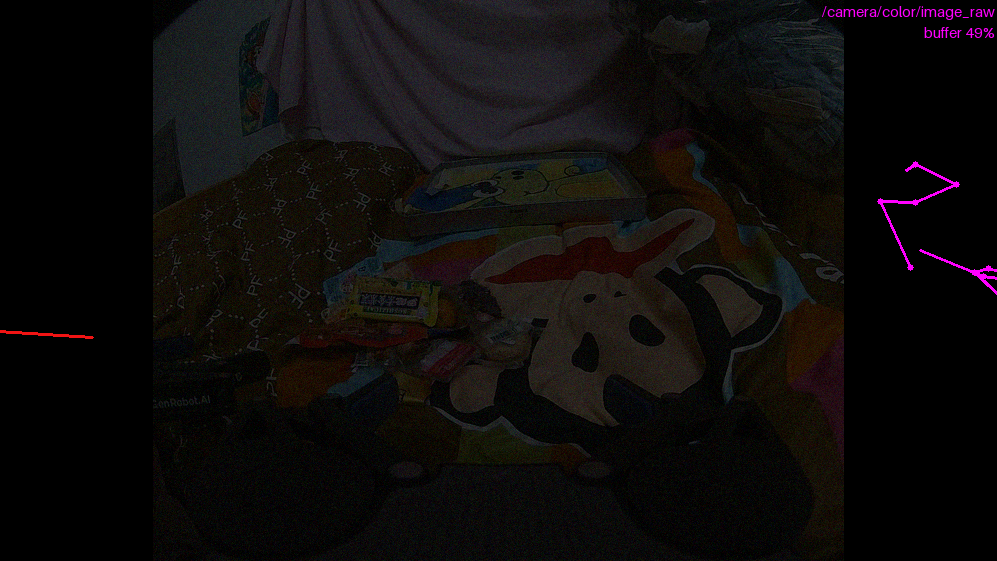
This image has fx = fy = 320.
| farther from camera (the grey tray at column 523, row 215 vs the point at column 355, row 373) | grey tray at column 523, row 215 |
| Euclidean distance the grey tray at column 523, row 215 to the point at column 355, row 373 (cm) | 28.7 |
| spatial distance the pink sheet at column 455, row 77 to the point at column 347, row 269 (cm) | 44.4 |
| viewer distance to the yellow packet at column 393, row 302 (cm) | 33.7 |
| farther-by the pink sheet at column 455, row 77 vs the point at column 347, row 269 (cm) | 11.4 |
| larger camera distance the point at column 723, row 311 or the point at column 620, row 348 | point at column 620, row 348 |
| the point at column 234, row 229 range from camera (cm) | 38.1 |
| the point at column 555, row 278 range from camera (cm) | 36.2 |
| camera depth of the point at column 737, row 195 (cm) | 36.4 |
